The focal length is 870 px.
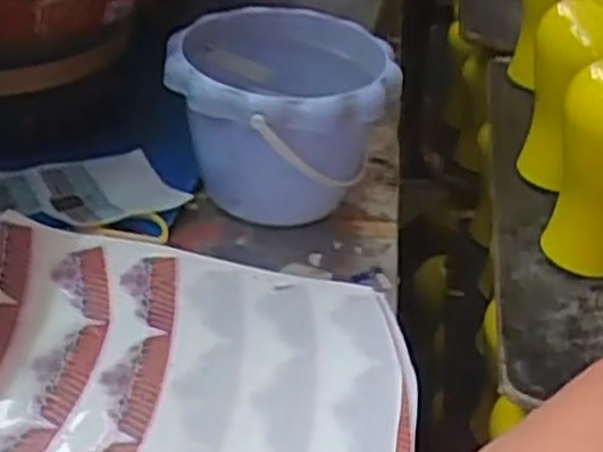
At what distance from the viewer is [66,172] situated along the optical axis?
2.062 ft

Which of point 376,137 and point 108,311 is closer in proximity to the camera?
point 108,311

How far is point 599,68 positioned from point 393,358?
307 millimetres

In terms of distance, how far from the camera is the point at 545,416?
334mm

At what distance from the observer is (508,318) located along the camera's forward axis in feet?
2.206

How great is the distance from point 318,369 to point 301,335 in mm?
30

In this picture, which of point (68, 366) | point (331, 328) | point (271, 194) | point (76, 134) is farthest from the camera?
point (76, 134)

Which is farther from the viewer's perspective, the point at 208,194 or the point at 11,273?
the point at 208,194

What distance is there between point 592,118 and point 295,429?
0.357 metres

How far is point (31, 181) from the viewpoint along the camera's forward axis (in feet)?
2.041

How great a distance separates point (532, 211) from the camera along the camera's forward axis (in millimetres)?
828

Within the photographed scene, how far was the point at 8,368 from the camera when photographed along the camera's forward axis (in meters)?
0.484

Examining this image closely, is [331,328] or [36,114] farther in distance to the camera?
[36,114]

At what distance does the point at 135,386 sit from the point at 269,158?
170 millimetres

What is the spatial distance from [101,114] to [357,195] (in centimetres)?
20.1

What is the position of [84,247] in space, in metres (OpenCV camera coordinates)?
(-0.140, 0.014, 0.560)

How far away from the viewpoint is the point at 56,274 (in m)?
0.541

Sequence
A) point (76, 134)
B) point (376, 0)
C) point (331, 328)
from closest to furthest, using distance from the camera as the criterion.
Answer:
point (331, 328), point (76, 134), point (376, 0)

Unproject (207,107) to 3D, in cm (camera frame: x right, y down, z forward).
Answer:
(-5.8, -7.3, 53.5)

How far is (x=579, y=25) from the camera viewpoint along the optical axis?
0.765 metres

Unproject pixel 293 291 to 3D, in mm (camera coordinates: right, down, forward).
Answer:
(-5, 42, 562)

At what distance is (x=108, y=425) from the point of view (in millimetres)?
455

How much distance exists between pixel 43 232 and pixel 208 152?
0.120 meters
